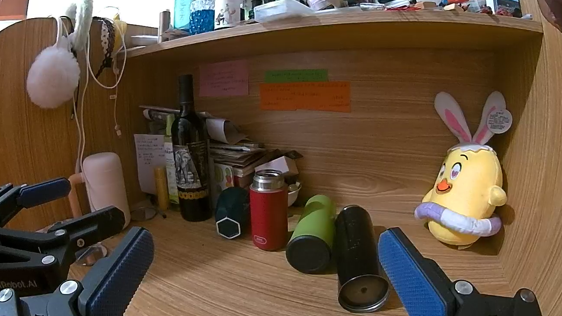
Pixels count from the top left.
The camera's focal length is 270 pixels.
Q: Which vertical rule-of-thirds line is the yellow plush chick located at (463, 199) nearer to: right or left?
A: right
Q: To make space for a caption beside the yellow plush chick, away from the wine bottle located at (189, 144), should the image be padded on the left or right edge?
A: right
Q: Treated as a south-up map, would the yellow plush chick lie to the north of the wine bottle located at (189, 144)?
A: yes
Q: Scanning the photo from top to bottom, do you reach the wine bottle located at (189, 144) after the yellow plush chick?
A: no
